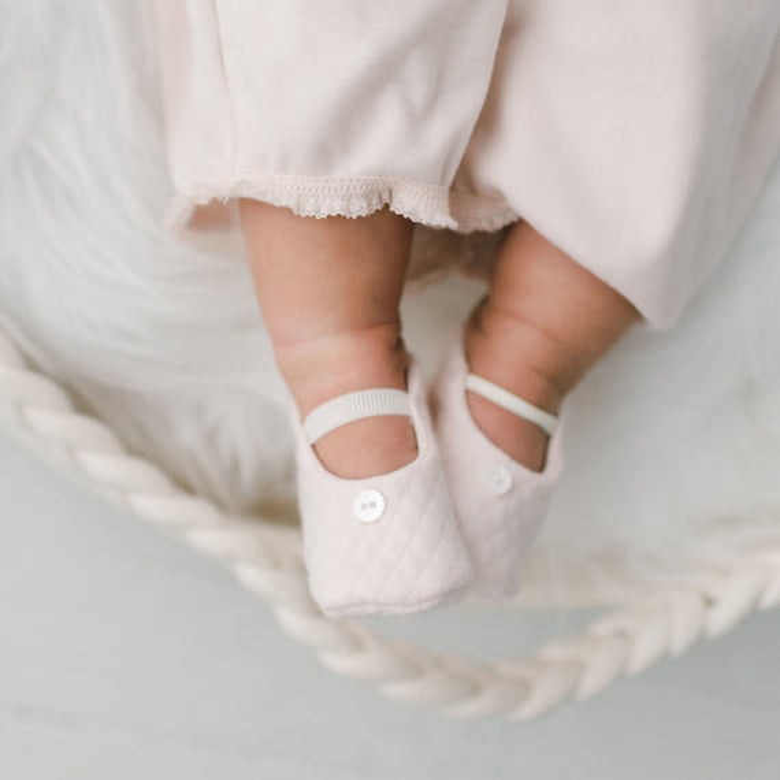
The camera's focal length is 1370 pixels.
- the white lace trim seen at (352, 200) grip opening (millimeters): 11
- the bootie elastic strap seen at (355, 409) real width (millimeters): 9
- approx. length of the white lace trim seen at (352, 200) (millimeters): 106
- the white lace trim seen at (352, 200) distance from the bootie elastic strap seen at (355, 409) (millimeters): 65
